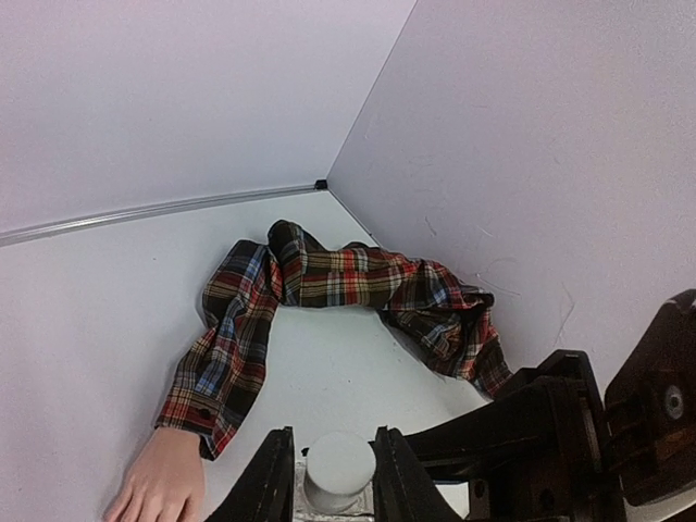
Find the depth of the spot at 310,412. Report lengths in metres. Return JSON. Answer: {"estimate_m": 0.482}
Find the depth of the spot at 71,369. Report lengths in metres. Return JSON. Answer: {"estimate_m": 0.373}
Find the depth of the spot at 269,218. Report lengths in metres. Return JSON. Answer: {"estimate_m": 0.743}
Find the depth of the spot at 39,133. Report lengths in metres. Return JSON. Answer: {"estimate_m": 0.407}
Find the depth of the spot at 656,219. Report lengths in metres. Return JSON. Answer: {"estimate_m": 0.434}
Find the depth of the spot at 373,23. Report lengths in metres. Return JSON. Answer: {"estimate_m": 0.646}
